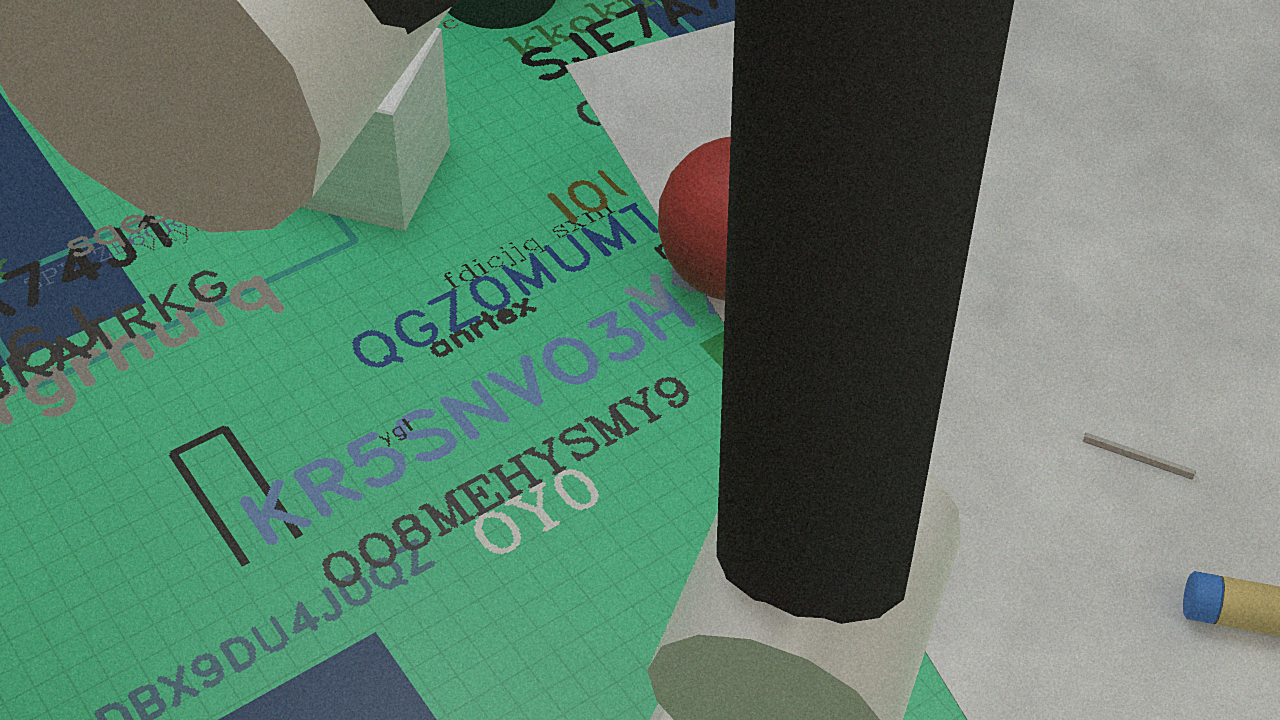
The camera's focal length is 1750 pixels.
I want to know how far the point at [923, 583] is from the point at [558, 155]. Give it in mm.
373
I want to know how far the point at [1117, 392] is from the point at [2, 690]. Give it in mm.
442
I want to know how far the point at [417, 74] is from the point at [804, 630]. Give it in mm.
363
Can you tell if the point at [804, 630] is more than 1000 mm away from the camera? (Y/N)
N
